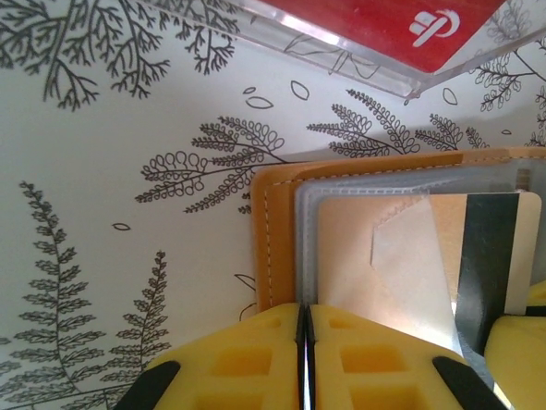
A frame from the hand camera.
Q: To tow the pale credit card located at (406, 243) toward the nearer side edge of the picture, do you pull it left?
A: no
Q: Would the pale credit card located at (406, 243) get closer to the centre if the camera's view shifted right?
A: yes
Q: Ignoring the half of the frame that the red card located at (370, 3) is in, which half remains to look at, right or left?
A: left
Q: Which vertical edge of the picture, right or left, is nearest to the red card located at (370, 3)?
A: right
